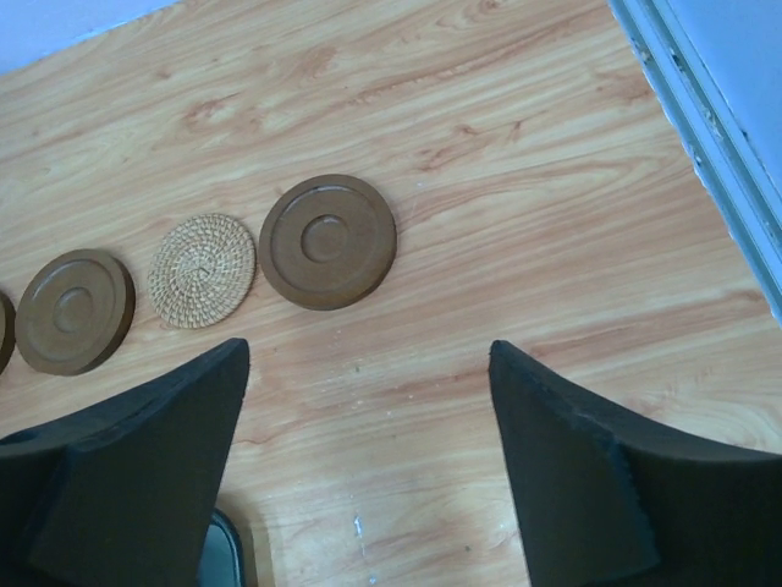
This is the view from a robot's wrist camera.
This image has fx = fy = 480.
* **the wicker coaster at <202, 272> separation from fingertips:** 28 cm.
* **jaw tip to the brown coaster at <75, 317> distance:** 36 cm.
